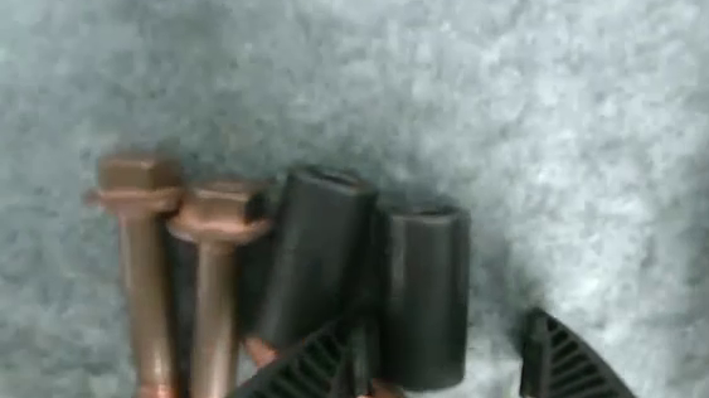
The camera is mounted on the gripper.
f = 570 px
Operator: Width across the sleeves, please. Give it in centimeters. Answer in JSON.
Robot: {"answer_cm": 1.7}
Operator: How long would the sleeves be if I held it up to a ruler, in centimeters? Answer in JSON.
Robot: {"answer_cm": 3.8}
